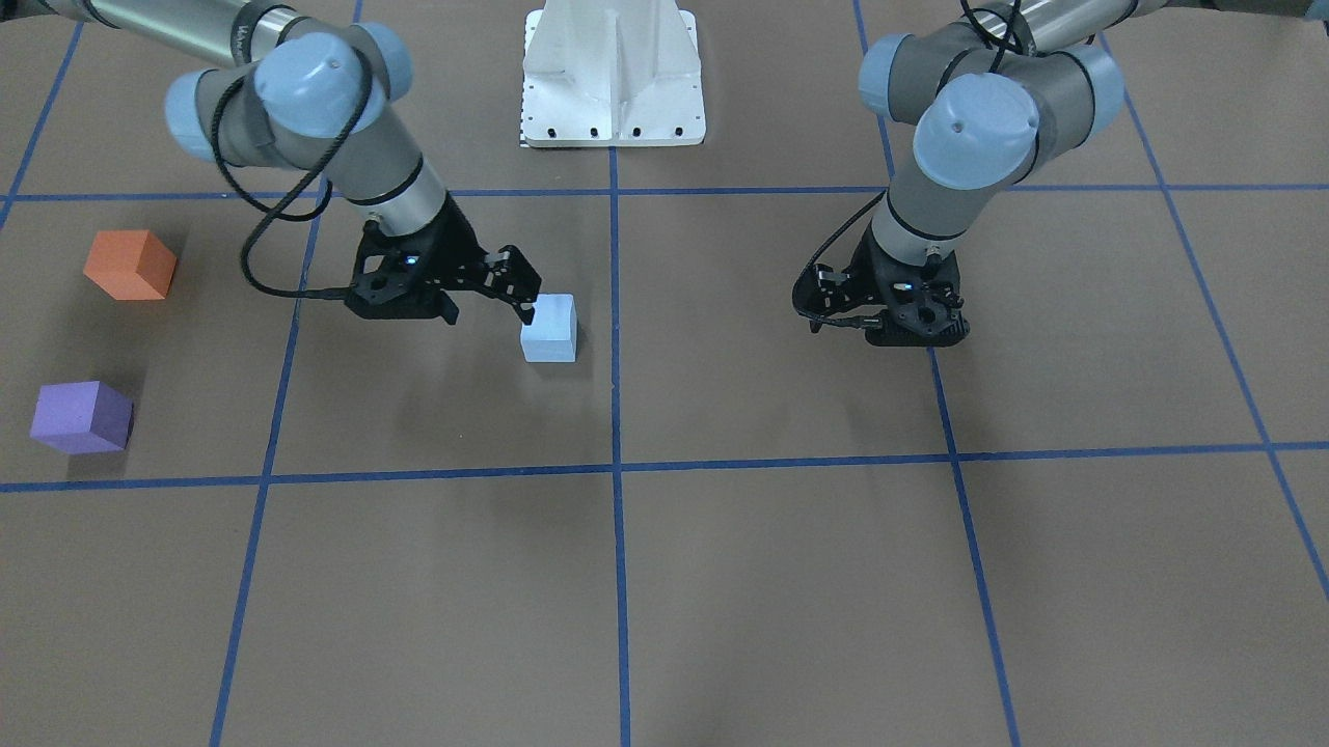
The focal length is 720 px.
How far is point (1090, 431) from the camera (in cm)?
88.4
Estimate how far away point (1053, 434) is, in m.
0.88
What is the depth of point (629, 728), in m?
0.72
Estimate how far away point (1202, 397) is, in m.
0.91
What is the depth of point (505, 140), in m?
1.02
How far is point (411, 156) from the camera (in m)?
0.58
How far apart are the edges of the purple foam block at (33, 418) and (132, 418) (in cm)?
8.4
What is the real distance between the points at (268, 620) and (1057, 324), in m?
1.00
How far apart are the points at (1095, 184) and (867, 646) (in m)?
0.76
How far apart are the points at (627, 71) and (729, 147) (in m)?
0.18
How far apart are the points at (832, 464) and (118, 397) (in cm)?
83.3
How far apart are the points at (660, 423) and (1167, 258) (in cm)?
75.1
